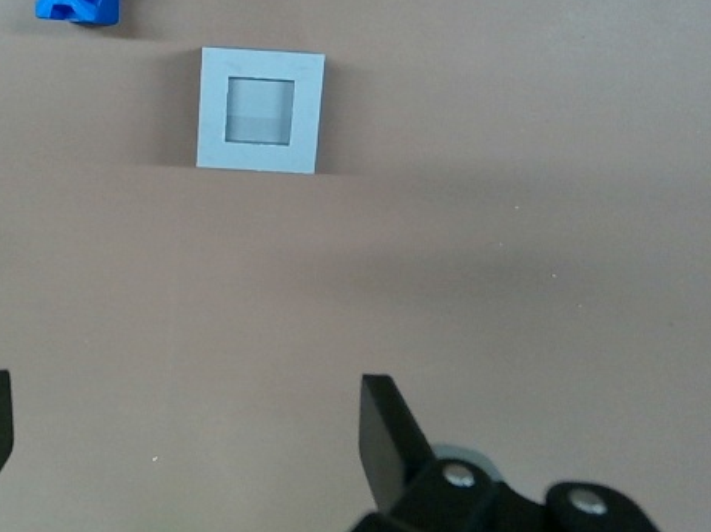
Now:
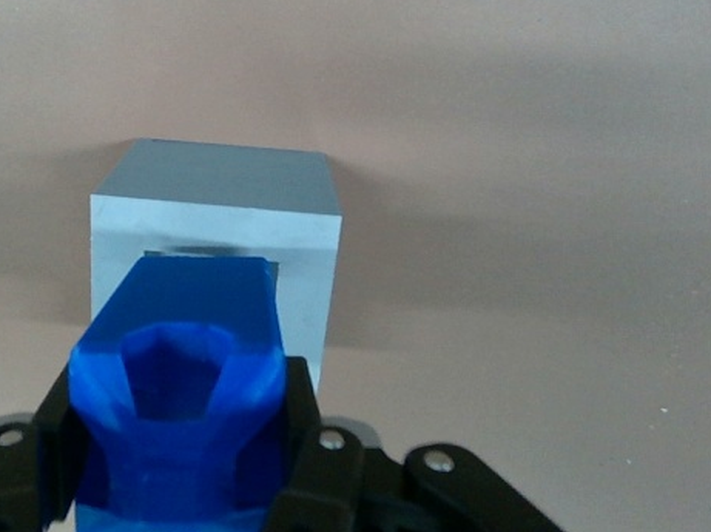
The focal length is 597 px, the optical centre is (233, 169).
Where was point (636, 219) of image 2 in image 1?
[482, 86]
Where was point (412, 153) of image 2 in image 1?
[357, 50]
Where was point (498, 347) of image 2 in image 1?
[414, 168]
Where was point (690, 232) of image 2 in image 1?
[512, 92]
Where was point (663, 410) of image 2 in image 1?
[512, 206]
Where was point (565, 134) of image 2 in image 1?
[438, 38]
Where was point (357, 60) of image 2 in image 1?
out of view
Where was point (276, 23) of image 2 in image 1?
out of view
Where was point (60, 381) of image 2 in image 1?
on the gripper
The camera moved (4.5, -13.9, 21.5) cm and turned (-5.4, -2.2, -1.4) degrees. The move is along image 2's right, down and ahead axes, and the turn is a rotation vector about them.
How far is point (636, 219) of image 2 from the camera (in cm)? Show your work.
Match in image 1: (482, 86)
Lens distortion: small
With the camera's turn undone = (482, 86) rotated by (5.4, 2.2, 1.4) degrees = (517, 32)
Shift in y = 32 - 219 = -187 px
Pixels from centre = 32 - 169 = -137 px
Depth = (focal length * move down - pixels from centre * move ahead) / shift = (597 * (-13.9) - (-137) * 21.5) / (-187) = (-8298.3 - (-2945.5)) / (-187) = -5352.8 / (-187) = 28.6 cm
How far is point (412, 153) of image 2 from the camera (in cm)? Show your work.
Match in image 1: (357, 50)
Lens distortion: small
With the camera's turn undone = (357, 50) rotated by (5.4, 2.2, 1.4) degrees = (388, -8)
Shift in y = -8 - 153 = -161 px
Pixels from centre = -8 - 169 = -177 px
Depth = (focal length * move down - pixels from centre * move ahead) / shift = (597 * (-13.9) - (-177) * 21.5) / (-161) = (-8298.3 - (-3805.5)) / (-161) = -4492.8 / (-161) = 27.9 cm
